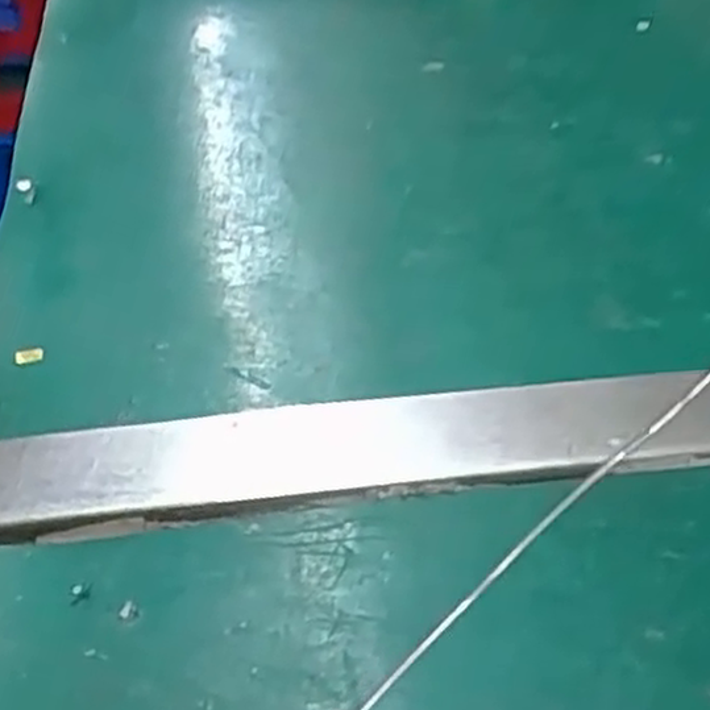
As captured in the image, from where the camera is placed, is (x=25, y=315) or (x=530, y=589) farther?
(x=25, y=315)

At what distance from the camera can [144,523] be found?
0.250 metres

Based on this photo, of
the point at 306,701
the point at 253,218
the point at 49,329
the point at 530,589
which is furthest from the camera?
the point at 253,218

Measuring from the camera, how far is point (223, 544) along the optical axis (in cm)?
24.6

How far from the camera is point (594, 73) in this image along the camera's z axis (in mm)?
466

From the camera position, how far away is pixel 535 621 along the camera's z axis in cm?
23.3

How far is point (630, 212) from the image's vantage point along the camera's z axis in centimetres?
36.7

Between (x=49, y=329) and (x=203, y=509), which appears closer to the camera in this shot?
(x=203, y=509)

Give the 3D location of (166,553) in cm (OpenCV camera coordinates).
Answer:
(-4.7, 5.0, 24.5)

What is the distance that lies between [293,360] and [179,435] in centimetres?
4.9

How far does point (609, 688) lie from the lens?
21.8 cm

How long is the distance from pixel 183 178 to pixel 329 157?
58 mm

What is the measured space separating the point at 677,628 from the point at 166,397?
0.144m

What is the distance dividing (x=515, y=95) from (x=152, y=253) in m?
0.181

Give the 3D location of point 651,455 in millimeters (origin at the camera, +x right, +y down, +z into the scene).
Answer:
(75, 26, 266)

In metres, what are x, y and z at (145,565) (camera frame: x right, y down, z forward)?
(-0.052, 0.052, 0.241)

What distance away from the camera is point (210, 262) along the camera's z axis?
34.2 cm

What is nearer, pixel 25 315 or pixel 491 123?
pixel 25 315

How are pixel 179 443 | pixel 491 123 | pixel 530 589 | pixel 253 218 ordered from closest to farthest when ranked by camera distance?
pixel 530 589 < pixel 179 443 < pixel 253 218 < pixel 491 123

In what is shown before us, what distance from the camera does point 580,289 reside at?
0.329 metres

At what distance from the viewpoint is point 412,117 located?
428 millimetres

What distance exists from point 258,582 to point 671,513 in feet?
0.341

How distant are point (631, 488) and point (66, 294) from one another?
0.181m
